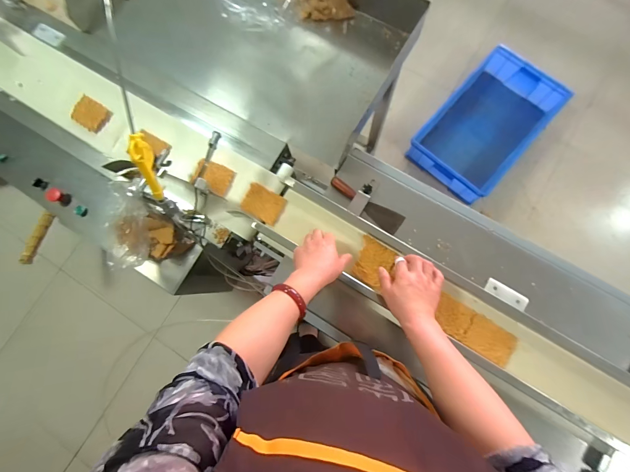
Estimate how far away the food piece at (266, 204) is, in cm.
67.5
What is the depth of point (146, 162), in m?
0.573
